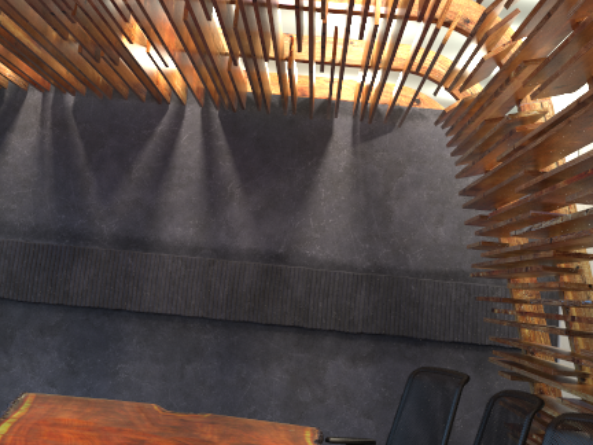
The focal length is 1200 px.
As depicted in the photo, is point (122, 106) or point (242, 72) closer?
point (242, 72)

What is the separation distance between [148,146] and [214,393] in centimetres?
197

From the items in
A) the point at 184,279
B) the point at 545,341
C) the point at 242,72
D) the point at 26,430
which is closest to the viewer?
the point at 26,430

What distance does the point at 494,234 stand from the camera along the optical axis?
7.75 metres

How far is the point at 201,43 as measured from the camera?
24.1 feet

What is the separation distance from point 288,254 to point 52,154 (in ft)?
6.83

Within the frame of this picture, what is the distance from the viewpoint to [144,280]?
32.5 ft

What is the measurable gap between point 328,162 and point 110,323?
6.93ft

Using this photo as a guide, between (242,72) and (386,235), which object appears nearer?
(242,72)

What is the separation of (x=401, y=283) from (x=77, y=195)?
2.68 m

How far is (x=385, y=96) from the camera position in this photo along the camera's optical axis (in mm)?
9992

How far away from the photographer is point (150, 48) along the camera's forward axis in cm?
762

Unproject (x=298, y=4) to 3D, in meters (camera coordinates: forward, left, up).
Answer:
(5.88, -0.01, 1.05)

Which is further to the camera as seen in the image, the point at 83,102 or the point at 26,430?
the point at 83,102

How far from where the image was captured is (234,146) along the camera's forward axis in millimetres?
9984

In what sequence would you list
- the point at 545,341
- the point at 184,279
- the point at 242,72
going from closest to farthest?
the point at 545,341 → the point at 242,72 → the point at 184,279

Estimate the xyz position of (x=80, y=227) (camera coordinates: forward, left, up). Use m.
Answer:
(9.97, 1.73, -0.02)

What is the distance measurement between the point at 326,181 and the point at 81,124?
6.74 feet

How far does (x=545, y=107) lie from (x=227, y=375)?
14.8 feet

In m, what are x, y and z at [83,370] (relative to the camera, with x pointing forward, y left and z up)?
(9.91, 1.65, -1.10)

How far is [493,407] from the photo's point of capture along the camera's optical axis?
5.82 metres

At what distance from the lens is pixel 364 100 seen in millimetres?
8982

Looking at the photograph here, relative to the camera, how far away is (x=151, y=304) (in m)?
9.91
